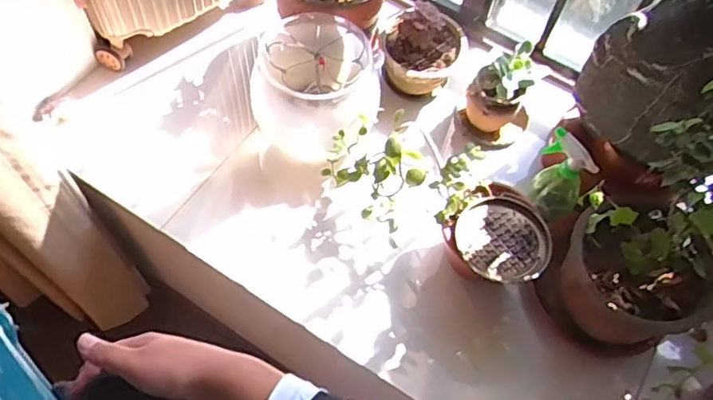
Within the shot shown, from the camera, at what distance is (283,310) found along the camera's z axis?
1005 mm

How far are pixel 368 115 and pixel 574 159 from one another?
35.9 cm

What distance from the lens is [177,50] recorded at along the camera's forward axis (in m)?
1.240

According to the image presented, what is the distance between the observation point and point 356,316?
39.55 inches

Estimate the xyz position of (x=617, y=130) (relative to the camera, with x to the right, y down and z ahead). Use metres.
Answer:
(0.429, -0.115, 0.973)

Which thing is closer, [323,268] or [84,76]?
[323,268]

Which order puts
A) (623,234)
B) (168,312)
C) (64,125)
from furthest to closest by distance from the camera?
(168,312)
(64,125)
(623,234)

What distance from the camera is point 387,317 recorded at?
0.995m

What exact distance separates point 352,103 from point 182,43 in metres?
0.447

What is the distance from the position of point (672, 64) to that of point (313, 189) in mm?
638

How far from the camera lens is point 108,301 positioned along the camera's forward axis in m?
1.295

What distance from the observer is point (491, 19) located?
1.255 meters

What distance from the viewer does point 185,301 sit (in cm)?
137.3

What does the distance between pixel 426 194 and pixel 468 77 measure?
342 millimetres

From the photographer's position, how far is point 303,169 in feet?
3.719

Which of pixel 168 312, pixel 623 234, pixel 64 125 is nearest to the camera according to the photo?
pixel 623 234

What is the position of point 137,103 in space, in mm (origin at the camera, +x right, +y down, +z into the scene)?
(-436, -193, 1180)

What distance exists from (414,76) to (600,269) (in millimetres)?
492

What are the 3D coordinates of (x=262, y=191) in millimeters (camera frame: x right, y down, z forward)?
(-180, -16, 1135)

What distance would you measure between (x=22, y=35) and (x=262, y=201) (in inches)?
19.97

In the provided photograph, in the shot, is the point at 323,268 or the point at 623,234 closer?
the point at 623,234

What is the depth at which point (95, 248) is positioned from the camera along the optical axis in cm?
115.2
